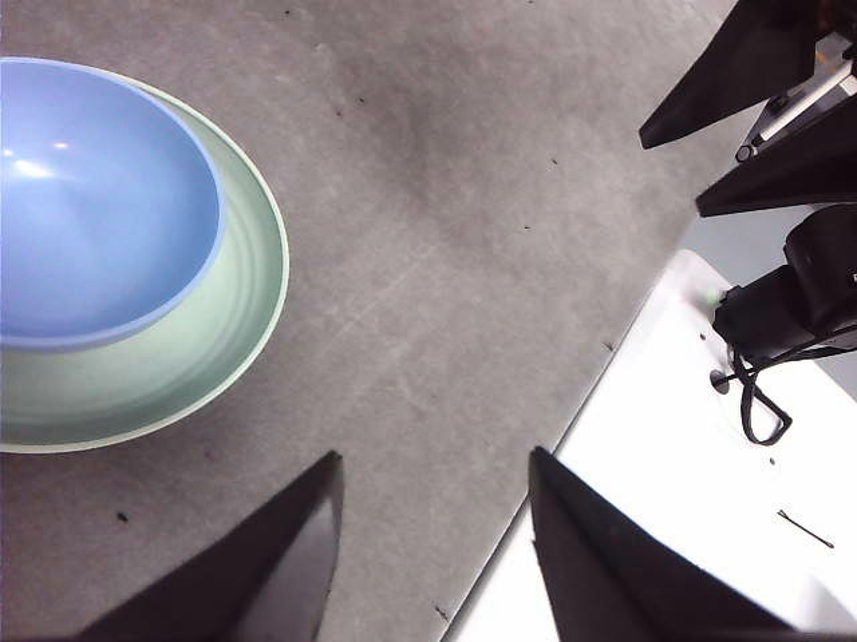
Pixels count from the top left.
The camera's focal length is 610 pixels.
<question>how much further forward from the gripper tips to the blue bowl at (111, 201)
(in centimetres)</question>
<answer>17.4 cm</answer>
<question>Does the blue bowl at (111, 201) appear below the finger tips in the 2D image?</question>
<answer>no</answer>
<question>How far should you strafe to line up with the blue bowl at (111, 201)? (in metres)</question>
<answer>left: 0.149 m</answer>
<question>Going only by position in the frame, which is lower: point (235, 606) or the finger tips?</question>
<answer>point (235, 606)</answer>
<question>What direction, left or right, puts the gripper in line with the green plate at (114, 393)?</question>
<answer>left</answer>
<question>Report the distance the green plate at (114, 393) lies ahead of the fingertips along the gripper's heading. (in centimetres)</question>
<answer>12.4 cm</answer>
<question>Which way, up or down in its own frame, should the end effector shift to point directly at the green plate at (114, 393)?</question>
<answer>down</answer>
